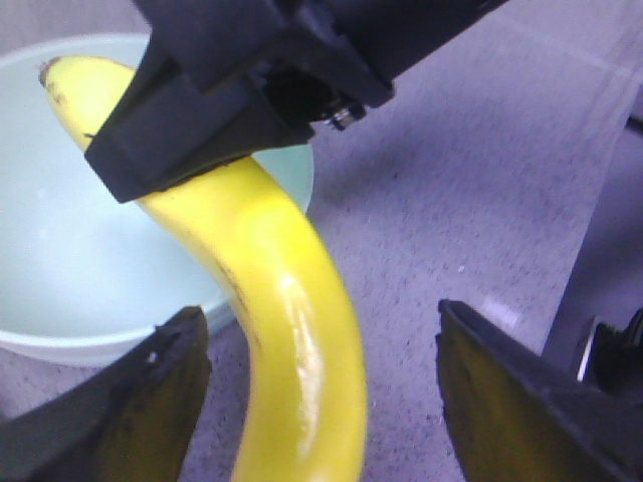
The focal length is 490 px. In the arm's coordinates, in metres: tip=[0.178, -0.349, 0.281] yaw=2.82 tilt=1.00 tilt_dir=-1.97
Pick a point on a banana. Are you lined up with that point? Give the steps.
Banana: pixel (292, 302)
Going straight down, the gripper lands at: (304, 399)
Error right in the picture ≈ -0.006 m
Error up in the picture ≈ 0.027 m
Picture right, in the arm's axes = (cos(yaw), sin(yaw)) = (cos(2.82), sin(2.82)) = (-0.949, 0.316)
Picture up, in the arm's axes = (-sin(yaw), cos(yaw)) = (-0.316, -0.949)
Move = error right × picture right + error up × picture up = -0.006 × (-0.949, 0.316) + 0.027 × (-0.316, -0.949) = (-0.003, -0.028) m
Target = tip + move = (0.178, -0.349) + (-0.003, -0.028) = (0.175, -0.377) m
Length of the move = √((-0.003)² + (-0.028)²) = 0.028 m
Lined up (within 0.02 m)? 0.028 ≥ 0.02, so no
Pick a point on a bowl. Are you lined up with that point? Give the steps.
Bowl: pixel (60, 242)
Going straight down, the gripper lands at: (304, 399)
Error right in the picture ≈ -0.132 m
Error up in the picture ≈ 0.121 m
Picture right, in the arm's axes = (cos(yaw), sin(yaw)) = (cos(2.82), sin(2.82)) = (-0.949, 0.316)
Picture up, in the arm's axes = (-sin(yaw), cos(yaw)) = (-0.316, -0.949)
Move = error right × picture right + error up × picture up = -0.132 × (-0.949, 0.316) + 0.121 × (-0.316, -0.949) = (0.087, -0.157) m
Target = tip + move = (0.178, -0.349) + (0.087, -0.157) = (0.265, -0.506) m
Length of the move = √(0.087² + (-0.157)²) = 0.179 m
Lined up (within 0.02 m)? 0.179 ≥ 0.02, so no
